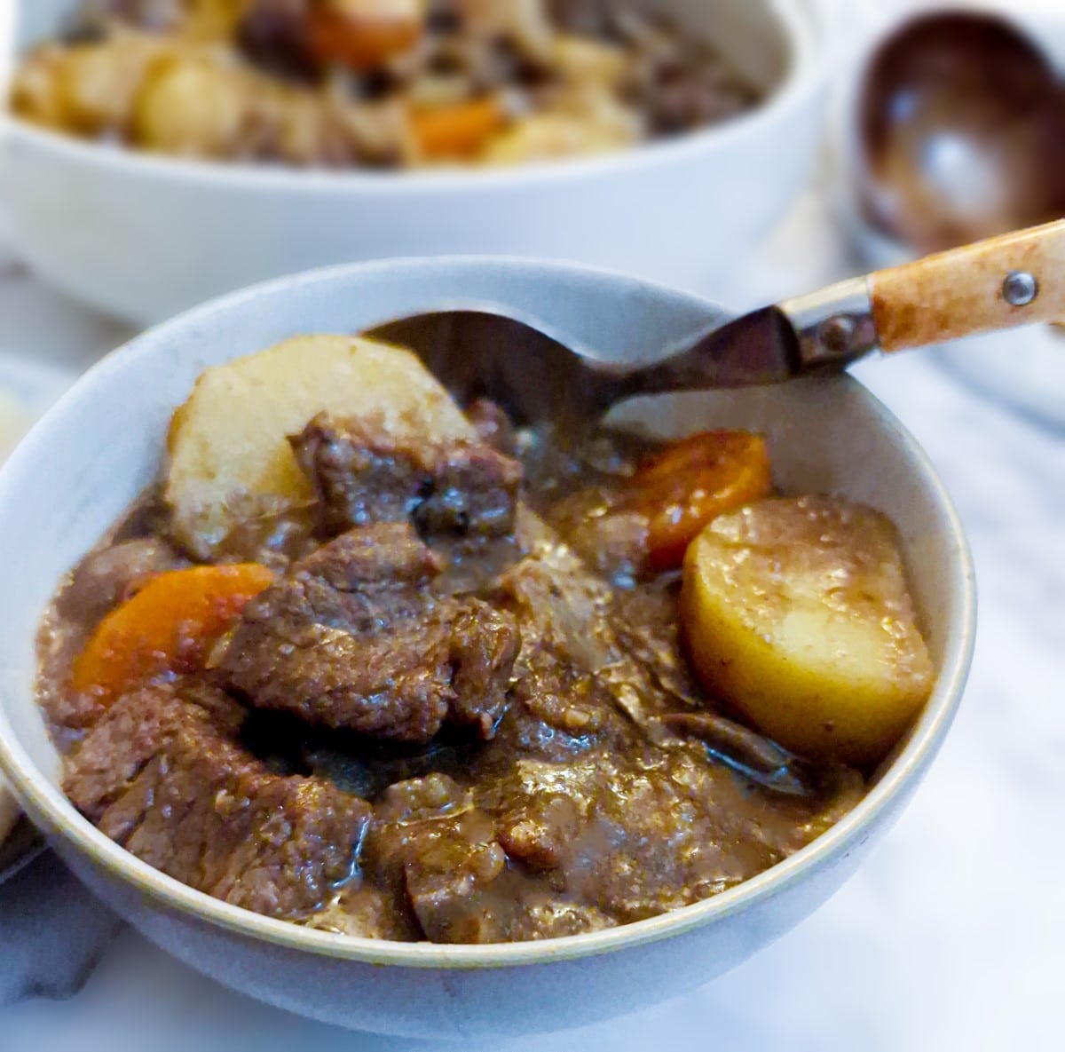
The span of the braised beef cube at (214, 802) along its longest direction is 1.6 inches.
